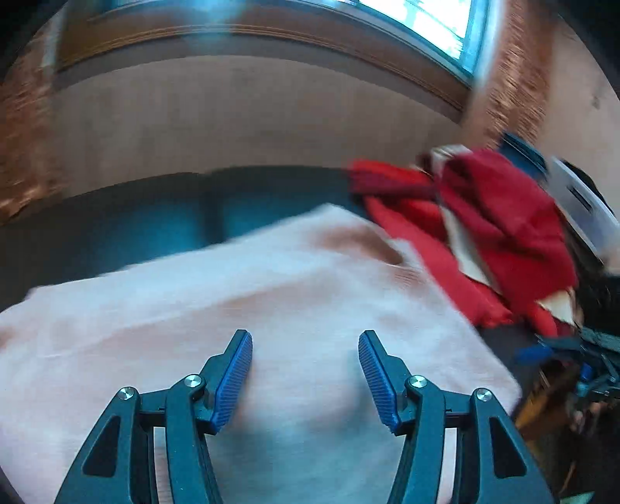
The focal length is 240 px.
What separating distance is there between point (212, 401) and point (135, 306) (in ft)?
0.343

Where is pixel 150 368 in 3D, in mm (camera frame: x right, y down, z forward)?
(-87, 58, 104)

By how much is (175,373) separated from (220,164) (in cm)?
56.5

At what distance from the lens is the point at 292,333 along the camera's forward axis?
13.7 centimetres

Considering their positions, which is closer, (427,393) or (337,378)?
(427,393)

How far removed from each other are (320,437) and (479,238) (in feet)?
0.942

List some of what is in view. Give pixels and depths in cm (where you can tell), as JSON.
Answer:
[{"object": "folded pink sweater", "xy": [271, 302], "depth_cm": 14.7}, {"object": "sofa", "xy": [154, 220]}]

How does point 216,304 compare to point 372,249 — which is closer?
point 216,304

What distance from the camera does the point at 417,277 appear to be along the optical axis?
0.181m

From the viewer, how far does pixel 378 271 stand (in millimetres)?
181

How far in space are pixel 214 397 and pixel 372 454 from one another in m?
0.085

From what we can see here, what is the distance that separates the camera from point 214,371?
0.076 metres

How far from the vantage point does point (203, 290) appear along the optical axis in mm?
147

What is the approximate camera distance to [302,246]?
188 millimetres

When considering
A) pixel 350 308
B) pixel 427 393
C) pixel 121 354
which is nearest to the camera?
pixel 427 393

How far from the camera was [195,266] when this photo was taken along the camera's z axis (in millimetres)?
161

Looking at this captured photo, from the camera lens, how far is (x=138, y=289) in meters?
0.136

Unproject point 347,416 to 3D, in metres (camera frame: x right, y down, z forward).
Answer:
(0.021, 0.077, 0.104)
